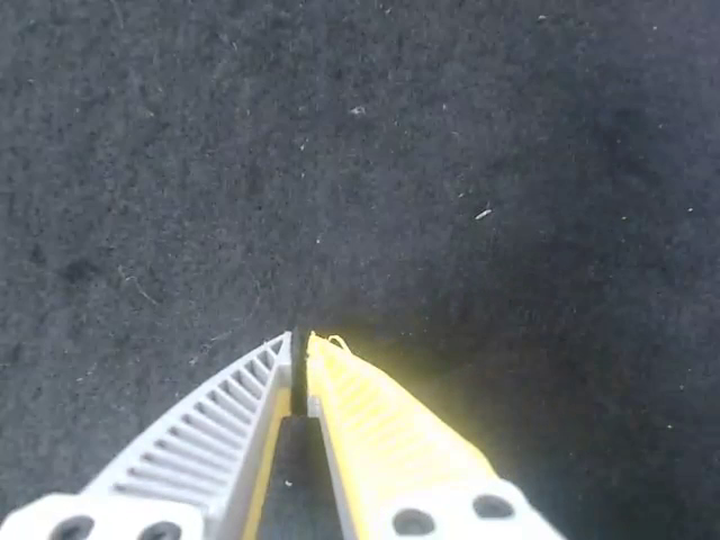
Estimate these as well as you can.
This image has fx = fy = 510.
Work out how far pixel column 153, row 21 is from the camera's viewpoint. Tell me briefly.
Looks like 15.9 cm.
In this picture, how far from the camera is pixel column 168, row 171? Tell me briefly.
The camera is 15.2 cm from pixel column 168, row 171.
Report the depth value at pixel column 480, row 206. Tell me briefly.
I'd estimate 14.8 cm.
